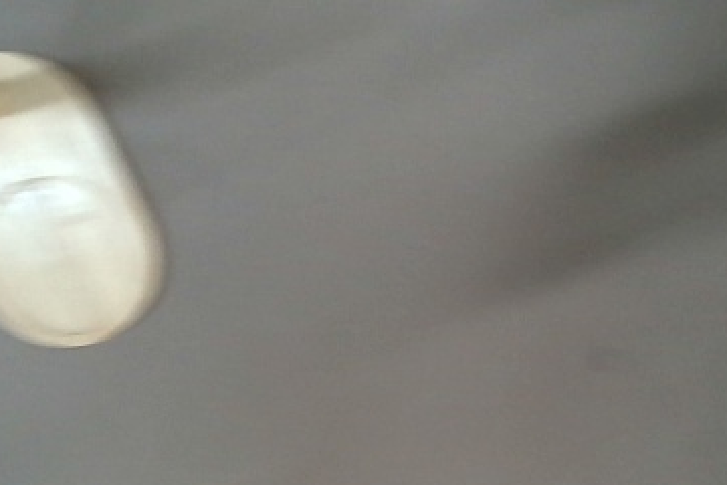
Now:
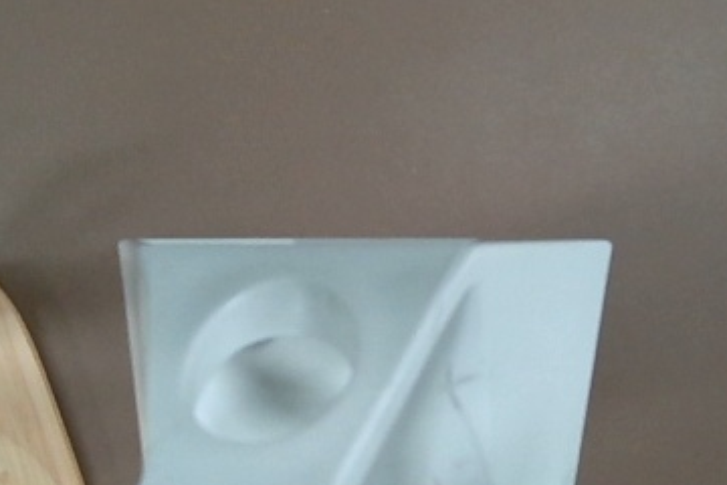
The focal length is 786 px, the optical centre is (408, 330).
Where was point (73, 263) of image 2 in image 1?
[115, 55]
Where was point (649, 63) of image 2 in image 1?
out of view
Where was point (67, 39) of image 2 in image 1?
out of view
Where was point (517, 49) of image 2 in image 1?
out of view
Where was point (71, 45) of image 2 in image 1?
out of view
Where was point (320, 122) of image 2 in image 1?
out of view
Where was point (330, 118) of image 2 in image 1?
out of view
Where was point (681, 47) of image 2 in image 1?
out of view
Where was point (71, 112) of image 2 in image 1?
out of view
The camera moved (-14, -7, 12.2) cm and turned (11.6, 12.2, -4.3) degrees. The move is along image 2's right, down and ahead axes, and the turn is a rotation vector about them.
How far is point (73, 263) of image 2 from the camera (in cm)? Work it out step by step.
Same point in image 1: (115, 55)
Lens distortion: small
With the camera's turn undone = (115, 55) rotated by (-11.6, -12.2, 4.3) degrees = (-55, 177)
Parallax in x = -55 - 73 = -128 px
Pixels from centre = -55 - 408 = -463 px
Depth = (focal length × move right - pixels from centre × move ahead) / parallax = (786 × (-14) - (-463) × 12.2) / (-128) = (-11004 - (-5648.6)) / (-128) = -5355.4 / (-128) = 41.8 cm
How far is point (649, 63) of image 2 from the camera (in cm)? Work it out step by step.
Same point in image 1: out of view, so can't triangulate
Depth ≈ 48.9 cm
